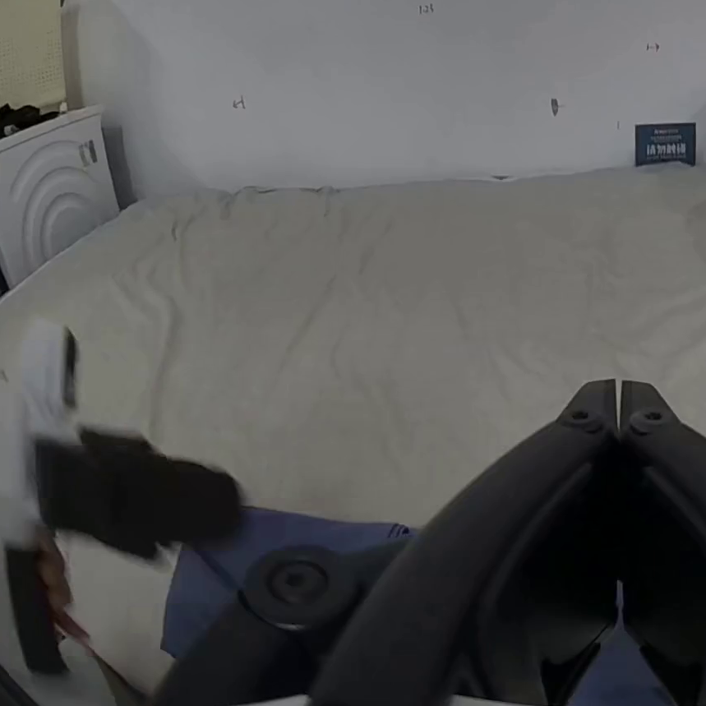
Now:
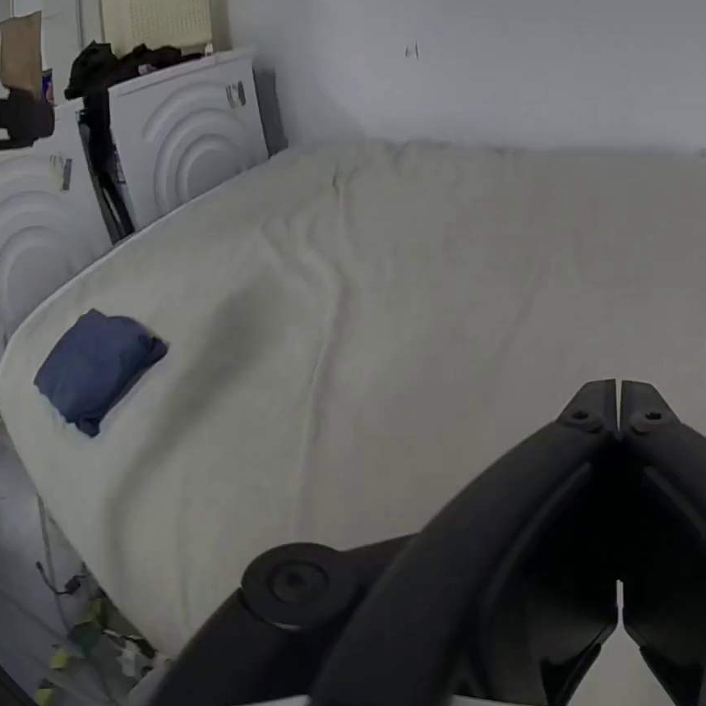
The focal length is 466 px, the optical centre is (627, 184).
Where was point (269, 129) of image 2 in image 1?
[119, 185]
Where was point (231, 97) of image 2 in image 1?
[84, 155]
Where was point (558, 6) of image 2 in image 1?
[362, 52]
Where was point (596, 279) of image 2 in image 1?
[374, 292]
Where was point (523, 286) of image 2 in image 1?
[315, 303]
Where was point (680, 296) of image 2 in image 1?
[440, 300]
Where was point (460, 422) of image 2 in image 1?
[256, 408]
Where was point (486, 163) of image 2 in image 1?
[303, 204]
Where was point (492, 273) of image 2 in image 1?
[293, 295]
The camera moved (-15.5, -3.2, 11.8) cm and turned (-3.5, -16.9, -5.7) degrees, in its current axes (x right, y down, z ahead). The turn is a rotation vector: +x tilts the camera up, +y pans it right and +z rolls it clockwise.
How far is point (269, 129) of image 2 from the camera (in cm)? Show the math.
Match in image 1: (119, 185)
Lens distortion: too large to triangulate
Estimated depth ≈ 137.9 cm
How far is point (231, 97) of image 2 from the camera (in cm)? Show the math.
Match in image 1: (84, 155)
Lens distortion: too large to triangulate
Estimated depth ≈ 108.6 cm
